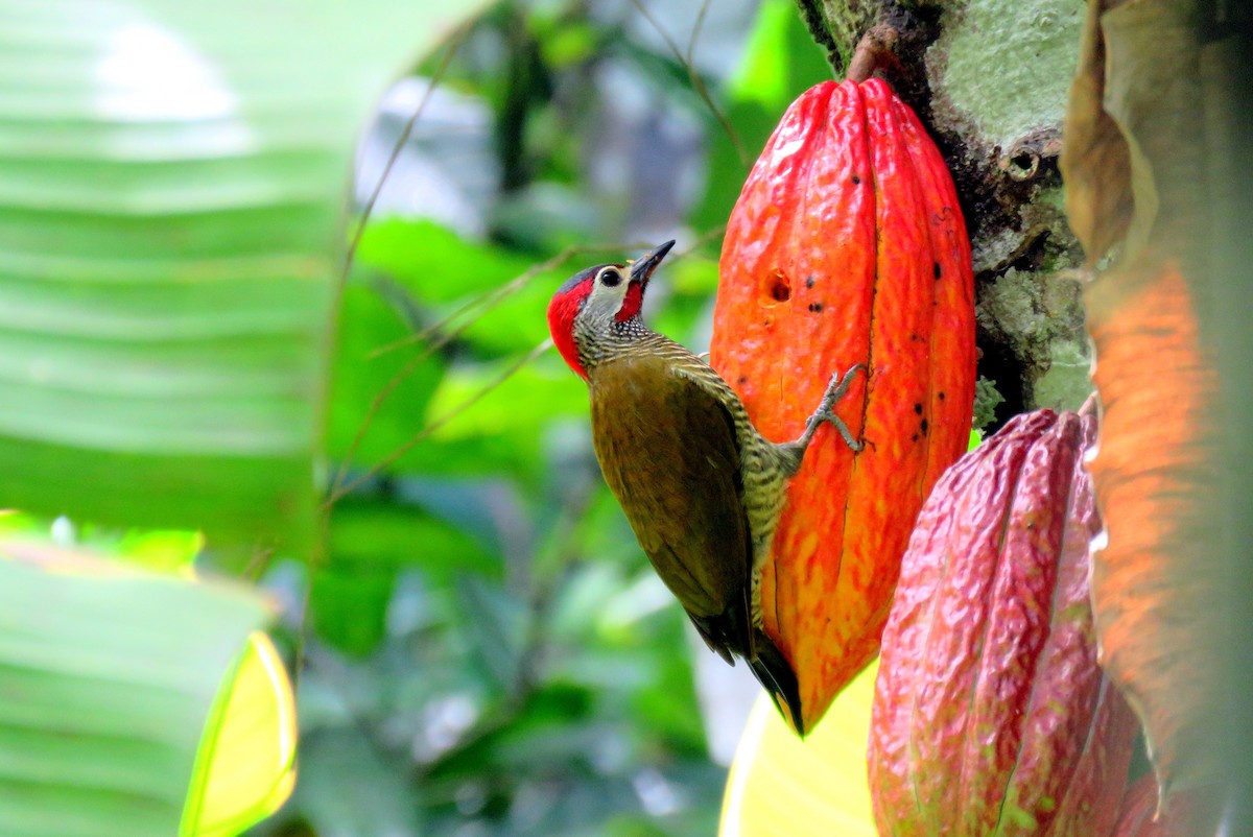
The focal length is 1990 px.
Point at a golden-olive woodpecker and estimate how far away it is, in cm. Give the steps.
Location: (687, 459)
Edges: (593, 267), (800, 730)
Size in the image = sqrt((800 - 593)^2 + (730 - 267)^2) = 507 px
Physical size: about 20.3 cm
Depth = focal length * physical size / size in the image = 1990 * 20.3 / 507 = 79.7 cm
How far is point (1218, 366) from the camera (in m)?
0.494
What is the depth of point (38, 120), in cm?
49.0
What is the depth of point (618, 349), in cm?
86.4
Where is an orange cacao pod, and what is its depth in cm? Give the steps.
Location: (821, 314)
Edges: (810, 725), (856, 85)
Size in the image = sqrt((856 - 810)^2 + (725 - 85)^2) = 642 px
Physical size: about 21.8 cm
Depth = focal length * physical size / size in the image = 1990 * 21.8 / 642 = 67.6 cm
